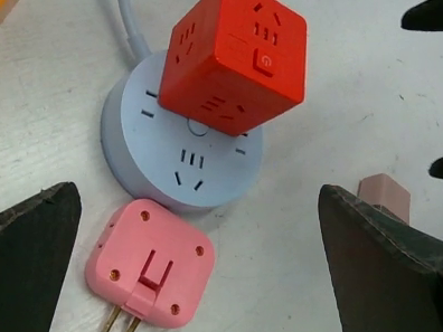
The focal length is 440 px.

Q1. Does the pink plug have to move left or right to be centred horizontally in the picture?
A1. right

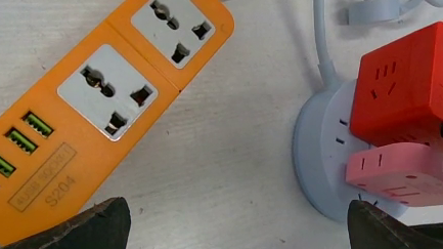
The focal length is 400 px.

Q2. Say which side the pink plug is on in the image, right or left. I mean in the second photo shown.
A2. right

